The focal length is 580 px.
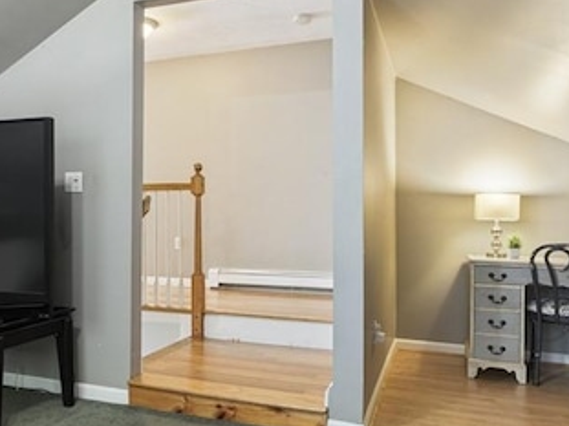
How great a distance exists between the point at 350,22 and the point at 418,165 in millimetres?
2117

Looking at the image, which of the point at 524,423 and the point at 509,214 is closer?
the point at 524,423

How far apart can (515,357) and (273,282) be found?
7.43 ft

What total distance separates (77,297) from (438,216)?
2.81m

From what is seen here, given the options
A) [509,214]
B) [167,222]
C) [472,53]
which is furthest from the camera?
[167,222]

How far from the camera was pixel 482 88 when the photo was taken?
3929 millimetres

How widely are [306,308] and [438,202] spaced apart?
1.29 m

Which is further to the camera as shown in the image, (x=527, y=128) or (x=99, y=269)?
(x=527, y=128)

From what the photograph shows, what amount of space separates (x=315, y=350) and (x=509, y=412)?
124cm

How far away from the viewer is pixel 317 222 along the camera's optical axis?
5544mm

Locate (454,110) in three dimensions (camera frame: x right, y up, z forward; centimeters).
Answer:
(124, 77, 463)

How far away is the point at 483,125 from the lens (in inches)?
180

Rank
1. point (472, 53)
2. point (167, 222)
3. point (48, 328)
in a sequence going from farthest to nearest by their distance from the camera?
1. point (167, 222)
2. point (472, 53)
3. point (48, 328)

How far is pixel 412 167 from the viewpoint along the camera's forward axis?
471cm

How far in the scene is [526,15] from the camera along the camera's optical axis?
98.2 inches

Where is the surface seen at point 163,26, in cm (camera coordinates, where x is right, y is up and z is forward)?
(-104, 160, 488)

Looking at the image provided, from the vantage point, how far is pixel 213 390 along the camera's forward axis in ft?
9.67

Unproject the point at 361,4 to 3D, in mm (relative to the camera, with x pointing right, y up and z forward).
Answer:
(333, 951, 2745)

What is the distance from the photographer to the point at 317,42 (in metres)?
5.58

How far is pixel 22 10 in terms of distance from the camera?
9.27ft

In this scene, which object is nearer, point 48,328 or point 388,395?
point 48,328

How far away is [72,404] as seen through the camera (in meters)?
2.92

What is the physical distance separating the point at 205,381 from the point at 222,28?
318 centimetres
